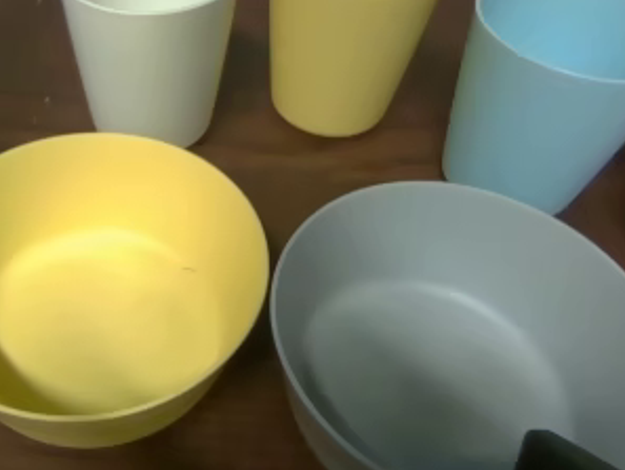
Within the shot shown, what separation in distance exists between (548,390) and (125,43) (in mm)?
204

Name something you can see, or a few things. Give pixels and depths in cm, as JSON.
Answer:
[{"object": "grey bowl", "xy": [472, 346], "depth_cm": 27.3}, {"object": "yellow bowl", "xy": [78, 283], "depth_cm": 26.1}]

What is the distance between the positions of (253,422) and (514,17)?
198 mm

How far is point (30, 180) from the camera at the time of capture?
0.804 feet

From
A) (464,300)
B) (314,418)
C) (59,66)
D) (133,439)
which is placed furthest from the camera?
(59,66)

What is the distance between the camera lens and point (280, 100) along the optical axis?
0.34 m

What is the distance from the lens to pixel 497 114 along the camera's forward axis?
0.28 metres

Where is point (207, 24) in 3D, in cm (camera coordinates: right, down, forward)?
(-4.2, -8.5, 27.2)

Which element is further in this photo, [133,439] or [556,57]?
[556,57]

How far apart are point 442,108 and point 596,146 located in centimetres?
10.4

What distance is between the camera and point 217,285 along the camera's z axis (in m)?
0.26

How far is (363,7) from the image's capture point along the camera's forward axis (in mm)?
281

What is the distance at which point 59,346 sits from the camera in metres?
0.24

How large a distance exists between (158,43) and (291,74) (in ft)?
0.25

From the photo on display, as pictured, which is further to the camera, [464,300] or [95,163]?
[464,300]

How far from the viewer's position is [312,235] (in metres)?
0.25

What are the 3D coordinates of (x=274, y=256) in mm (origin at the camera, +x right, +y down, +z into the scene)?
(-17, 9, 289)

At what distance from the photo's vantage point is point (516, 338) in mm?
277
